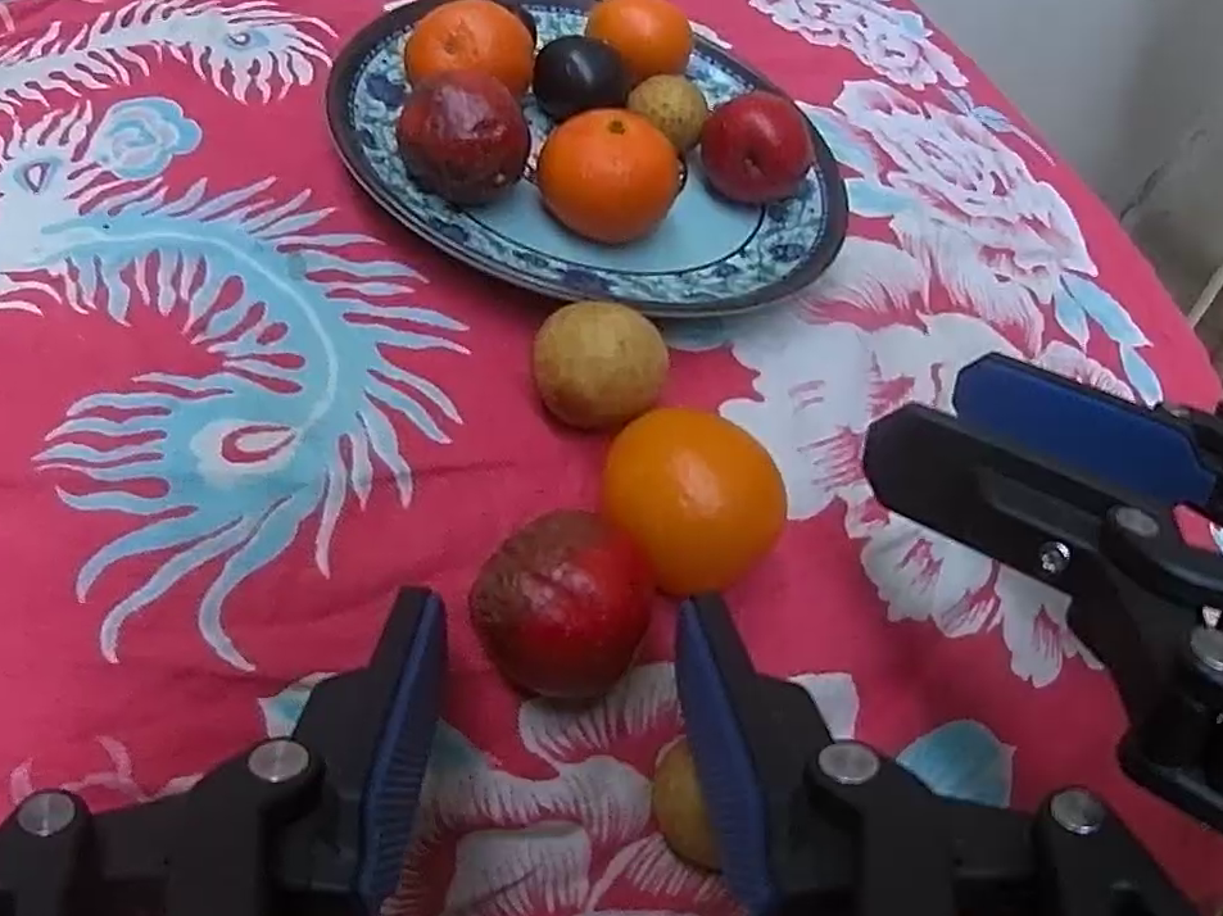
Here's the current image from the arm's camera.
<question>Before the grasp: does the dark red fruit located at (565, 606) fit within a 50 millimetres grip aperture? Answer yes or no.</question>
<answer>Yes.</answer>
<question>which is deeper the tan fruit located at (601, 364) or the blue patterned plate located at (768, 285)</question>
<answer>blue patterned plate</answer>
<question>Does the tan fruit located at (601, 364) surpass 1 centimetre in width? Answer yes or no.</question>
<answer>Yes.</answer>
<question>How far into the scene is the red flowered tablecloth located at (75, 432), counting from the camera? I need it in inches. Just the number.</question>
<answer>5.3</answer>
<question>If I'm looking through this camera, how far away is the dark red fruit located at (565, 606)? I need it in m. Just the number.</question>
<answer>0.115</answer>
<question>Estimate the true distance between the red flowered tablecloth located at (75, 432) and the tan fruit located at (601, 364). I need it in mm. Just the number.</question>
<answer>105</answer>
